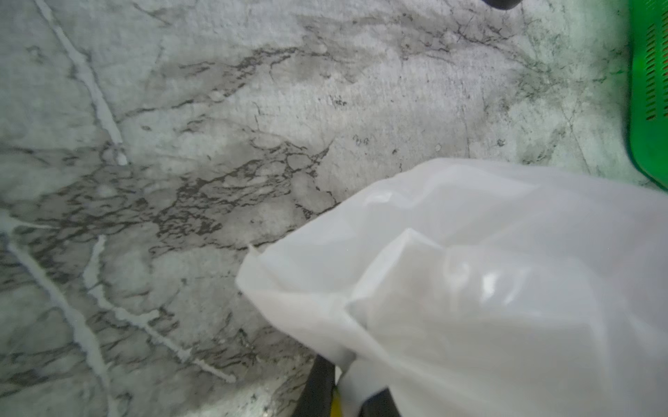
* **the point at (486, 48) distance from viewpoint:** 178 mm
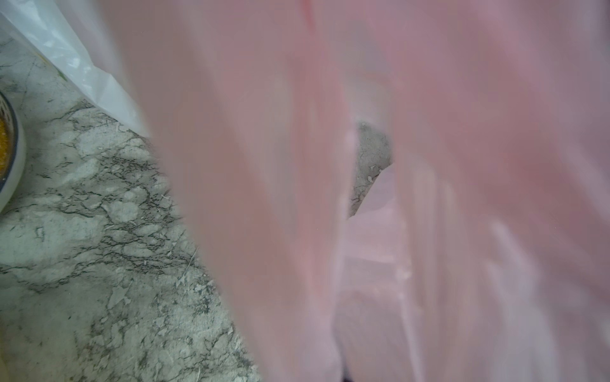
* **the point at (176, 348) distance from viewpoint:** 203 mm
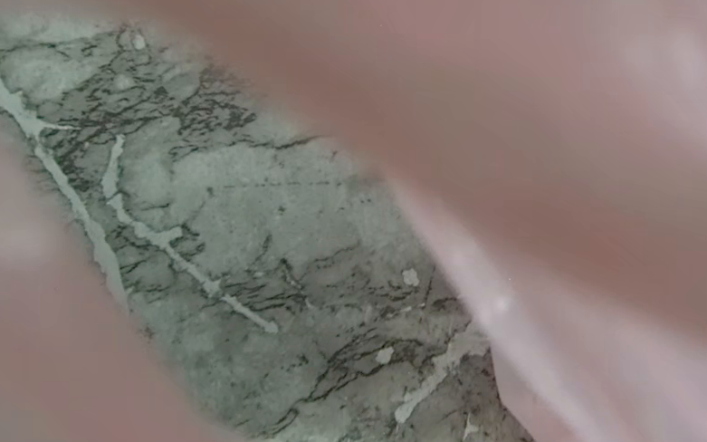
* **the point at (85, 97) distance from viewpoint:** 218 mm
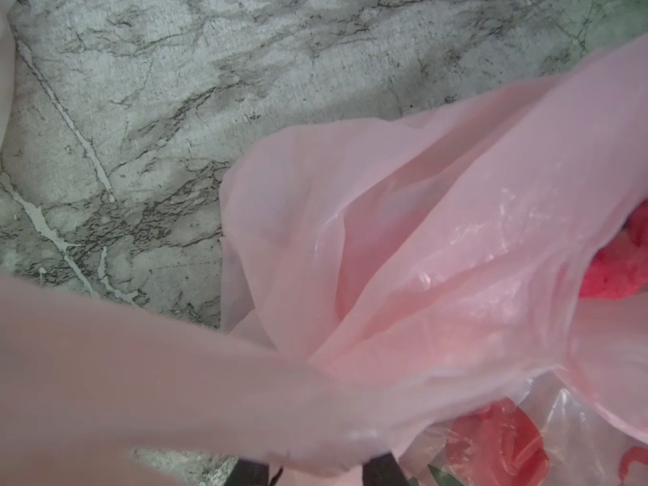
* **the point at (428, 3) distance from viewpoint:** 241 mm
